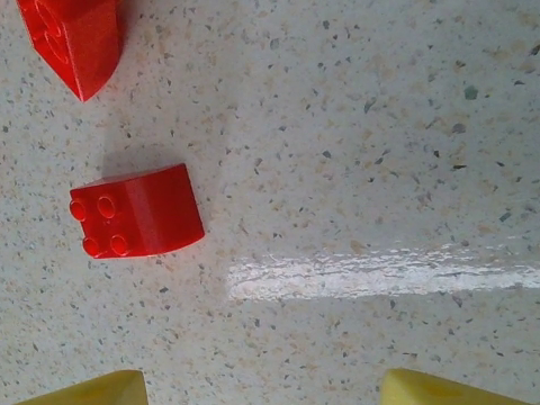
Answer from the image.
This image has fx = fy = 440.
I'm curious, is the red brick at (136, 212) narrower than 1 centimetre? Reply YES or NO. NO
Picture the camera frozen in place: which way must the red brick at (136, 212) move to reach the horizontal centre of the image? right
